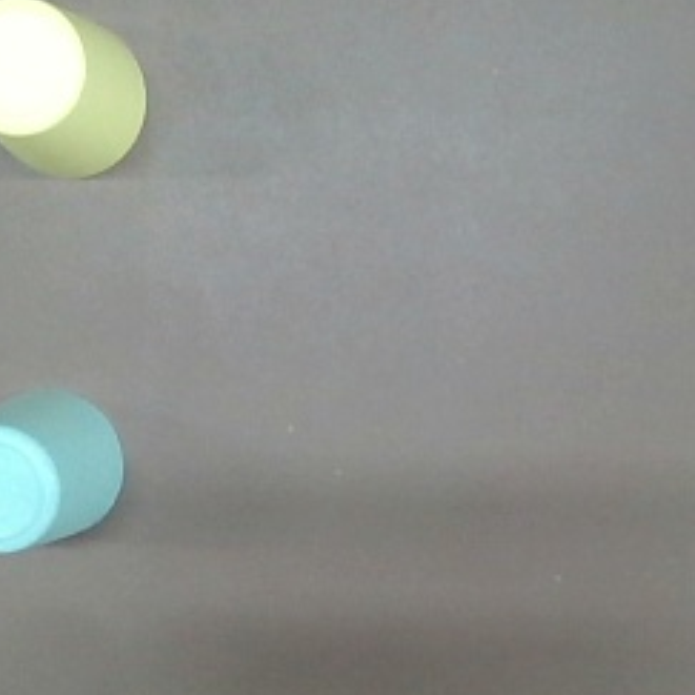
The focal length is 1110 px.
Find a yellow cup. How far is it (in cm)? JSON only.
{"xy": [41, 75], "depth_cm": 45.5}
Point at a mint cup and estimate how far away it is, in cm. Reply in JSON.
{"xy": [30, 476], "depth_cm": 47.7}
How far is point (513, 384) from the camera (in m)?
0.552
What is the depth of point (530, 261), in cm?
54.3
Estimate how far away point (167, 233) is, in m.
0.546
